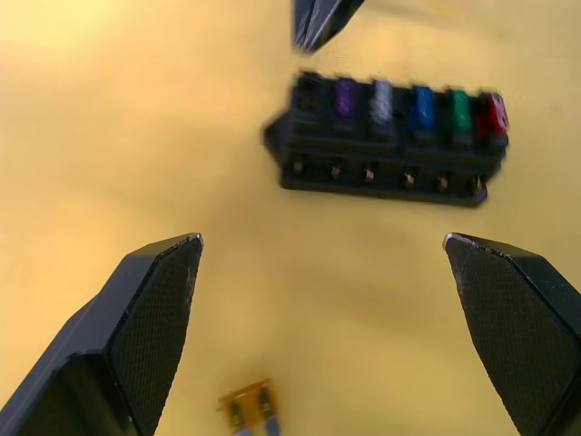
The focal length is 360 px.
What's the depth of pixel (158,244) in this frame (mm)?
86 mm

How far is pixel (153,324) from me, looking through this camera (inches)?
2.7 in

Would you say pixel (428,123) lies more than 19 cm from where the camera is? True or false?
false

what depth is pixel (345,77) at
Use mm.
153 mm

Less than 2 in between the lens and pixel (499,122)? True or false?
false

